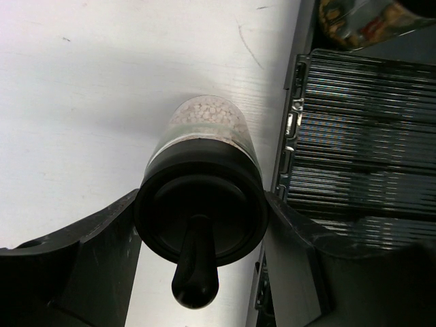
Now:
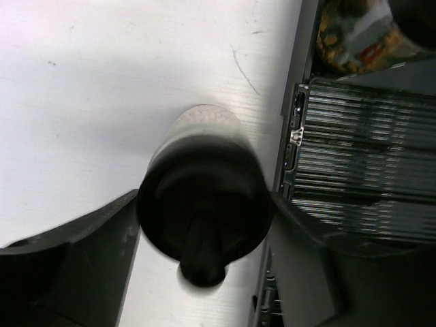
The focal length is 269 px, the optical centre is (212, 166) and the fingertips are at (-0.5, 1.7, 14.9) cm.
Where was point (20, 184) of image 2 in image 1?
[38, 156]
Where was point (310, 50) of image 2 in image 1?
[311, 25]
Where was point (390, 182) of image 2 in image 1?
[389, 154]
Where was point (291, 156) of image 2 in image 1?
[292, 124]
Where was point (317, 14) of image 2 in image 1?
out of view
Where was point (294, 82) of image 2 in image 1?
[296, 55]
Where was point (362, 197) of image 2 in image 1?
[362, 169]
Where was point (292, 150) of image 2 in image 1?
[293, 118]
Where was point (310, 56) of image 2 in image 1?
[311, 30]
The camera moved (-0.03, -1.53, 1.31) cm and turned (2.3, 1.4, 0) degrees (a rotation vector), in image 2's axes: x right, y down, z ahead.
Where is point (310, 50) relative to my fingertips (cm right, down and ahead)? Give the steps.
Match in image 1: (311, 25)
Lens distortion: small, but the shift is too small to rely on once the turn is undone
Depth ~ 16.5 cm
Right of the camera = (x - centre x) * depth / focal length = (310 - 212) * 16.5 / 269 = 6.0 cm
Down from the camera = (y - centre y) * depth / focal length = (50 - 166) * 16.5 / 269 = -7.1 cm
Offset = (right, down, depth) - fingertips = (6.0, -7.1, 16.5) - (-0.5, 1.7, 14.9) = (6.5, -8.8, 1.6) cm
Between the fingers? no
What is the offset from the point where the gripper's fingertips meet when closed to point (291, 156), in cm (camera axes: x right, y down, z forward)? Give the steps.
Match in image 1: (292, 124)
Lens distortion: small
Without the rotation = (292, 124) rotated by (-2.3, -1.4, 0) degrees = (284, 135)
Shift in y = 135 - 156 = -21 px
Pixels from centre = 135 - 166 = -31 px
Depth = (focal length * move down - pixels from centre * move ahead) / shift = (269 * (-1.53) - (-31) * 1.31) / (-21) = (-411.57 - (-40.61)) / (-21) = -370.96 / (-21) = 17.7 cm
Right of the camera = (x - centre x) * depth / focal length = (291 - 212) * 17.7 / 269 = 5.2 cm
Down from the camera = (y - centre y) * depth / focal length = (156 - 166) * 17.7 / 269 = -0.7 cm
Offset = (right, down, depth) - fingertips = (5.2, -0.7, 17.7) - (-0.5, 1.7, 14.9) = (5.7, -2.4, 2.8) cm
Between the fingers? no
